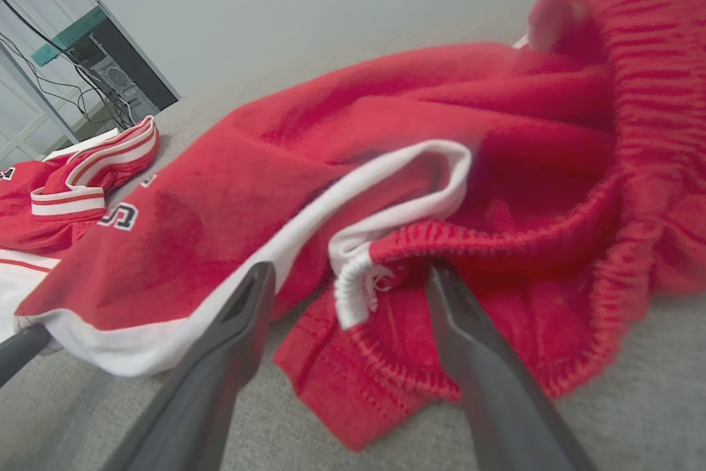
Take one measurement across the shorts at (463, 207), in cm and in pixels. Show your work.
Real size ≈ 9.8 cm
Edges: (385, 56), (560, 396)
Size in pixels = √((560 - 385)² + (396 - 56)²) = 382 px
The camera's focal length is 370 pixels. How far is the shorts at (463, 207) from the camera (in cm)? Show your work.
Distance from the camera = focal length · real size / size in pixels = 370 · 9.8 / 382 = 9.5 cm
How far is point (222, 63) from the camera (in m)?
0.790
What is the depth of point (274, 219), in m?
0.108
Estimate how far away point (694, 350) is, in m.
0.081
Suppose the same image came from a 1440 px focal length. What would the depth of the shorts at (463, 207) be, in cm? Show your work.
Distance from the camera = focal length · real size / size in pixels = 1440 · 9.8 / 382 = 36.9 cm
